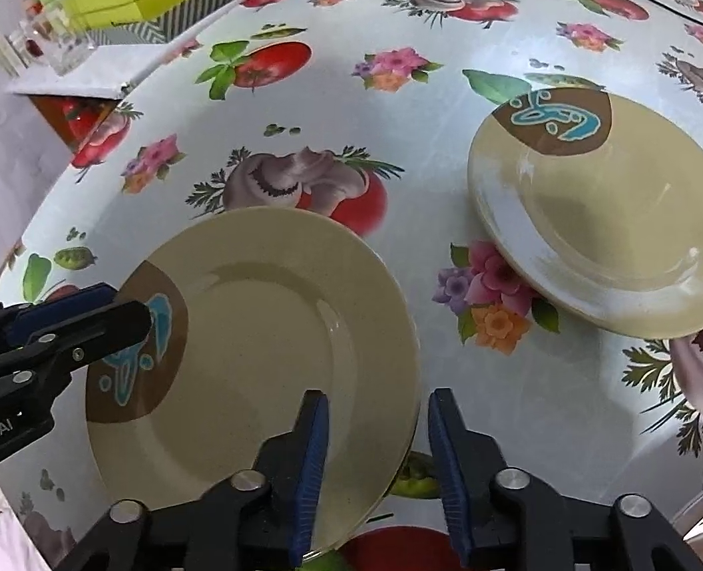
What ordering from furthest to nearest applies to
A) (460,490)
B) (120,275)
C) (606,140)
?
1. (120,275)
2. (606,140)
3. (460,490)

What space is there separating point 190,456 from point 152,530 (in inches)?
3.12

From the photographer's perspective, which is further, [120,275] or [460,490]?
[120,275]

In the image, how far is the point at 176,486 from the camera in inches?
5.24

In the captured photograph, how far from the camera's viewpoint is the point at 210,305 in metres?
0.16

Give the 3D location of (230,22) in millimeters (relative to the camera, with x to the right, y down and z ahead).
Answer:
(-131, -277, 355)

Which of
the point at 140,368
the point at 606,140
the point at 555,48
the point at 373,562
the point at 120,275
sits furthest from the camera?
the point at 555,48

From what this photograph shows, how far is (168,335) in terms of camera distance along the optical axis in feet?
0.52

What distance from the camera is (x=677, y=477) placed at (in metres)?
0.11

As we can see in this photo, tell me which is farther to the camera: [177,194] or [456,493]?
[177,194]

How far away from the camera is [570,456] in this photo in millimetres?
128

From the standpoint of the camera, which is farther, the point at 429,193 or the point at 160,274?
the point at 429,193

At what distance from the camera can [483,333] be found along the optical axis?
0.16m

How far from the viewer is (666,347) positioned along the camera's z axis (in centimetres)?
13.5

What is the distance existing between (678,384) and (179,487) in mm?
206

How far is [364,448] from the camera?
0.12 metres

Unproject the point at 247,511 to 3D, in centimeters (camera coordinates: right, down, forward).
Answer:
(-2.1, 4.4, 6.9)

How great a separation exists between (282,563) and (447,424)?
5.4 centimetres

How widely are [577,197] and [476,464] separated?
5.72 inches

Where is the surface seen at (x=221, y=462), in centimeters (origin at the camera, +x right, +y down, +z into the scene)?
(-4.9, 6.5, 13.6)

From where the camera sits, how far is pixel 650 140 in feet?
0.56

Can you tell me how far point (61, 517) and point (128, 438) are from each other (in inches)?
3.52

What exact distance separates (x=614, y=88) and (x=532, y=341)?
199 millimetres
